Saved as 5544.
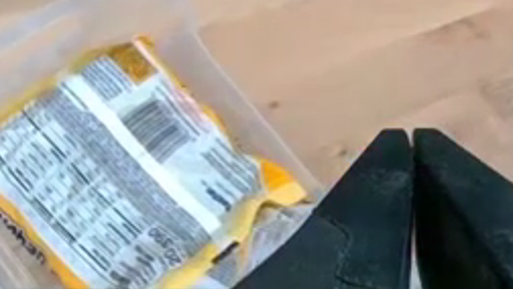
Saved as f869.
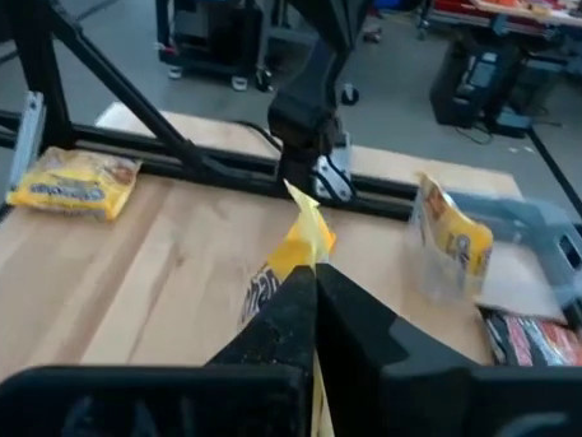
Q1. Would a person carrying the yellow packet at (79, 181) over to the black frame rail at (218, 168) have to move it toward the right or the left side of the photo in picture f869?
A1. right

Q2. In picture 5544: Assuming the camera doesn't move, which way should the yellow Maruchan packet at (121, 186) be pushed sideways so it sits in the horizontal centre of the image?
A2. right

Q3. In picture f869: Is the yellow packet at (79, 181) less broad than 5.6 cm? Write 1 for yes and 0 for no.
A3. 0

